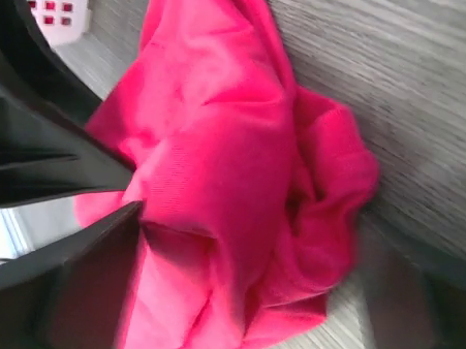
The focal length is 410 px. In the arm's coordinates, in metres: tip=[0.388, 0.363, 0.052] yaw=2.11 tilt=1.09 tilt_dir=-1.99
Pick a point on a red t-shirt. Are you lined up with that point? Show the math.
Red t-shirt: pixel (230, 176)
Going straight down, the gripper lands at: (244, 212)
Error right in the image ≈ 0.011 m (measured in the arm's xy plane; from this camera angle, the point appears left of the landing spot)
Error up in the image ≈ 0.014 m
Image right, in the arm's axes = (cos(yaw), sin(yaw)) = (cos(2.11), sin(2.11)) = (-0.513, 0.858)
Image up, in the arm's axes = (-sin(yaw), cos(yaw)) = (-0.858, -0.513)
Move = error right × image right + error up × image up = 0.011 × (-0.513, 0.858) + 0.014 × (-0.858, -0.513) = (-0.018, 0.002) m
Target = tip + move = (0.388, 0.363) + (-0.018, 0.002) = (0.370, 0.365) m
Distance to move = √((-0.018)² + 0.002²) = 0.018 m
Lined up (within 0.02 m)? 0.018 < 0.02, so yes
